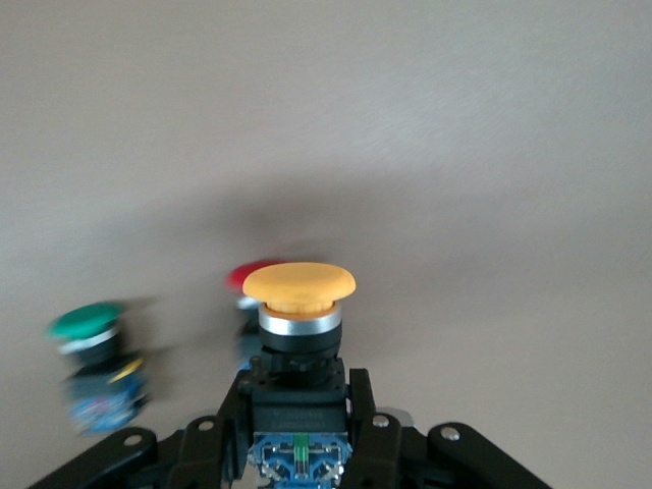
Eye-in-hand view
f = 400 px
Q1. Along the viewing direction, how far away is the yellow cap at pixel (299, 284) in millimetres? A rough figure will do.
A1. About 138 millimetres.

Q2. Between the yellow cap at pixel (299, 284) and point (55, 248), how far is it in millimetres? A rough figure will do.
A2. 211 millimetres or so.

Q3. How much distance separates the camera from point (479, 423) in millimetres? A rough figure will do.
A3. Point (479, 423) sits about 274 millimetres away.

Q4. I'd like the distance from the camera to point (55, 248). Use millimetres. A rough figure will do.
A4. It's about 261 millimetres away.

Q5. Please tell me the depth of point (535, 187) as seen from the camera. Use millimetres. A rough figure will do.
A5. The depth is 240 millimetres.

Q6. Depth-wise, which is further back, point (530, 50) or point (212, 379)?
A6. Point (212, 379) is the more distant one.

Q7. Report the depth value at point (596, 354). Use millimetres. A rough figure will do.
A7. Maybe 260 millimetres.

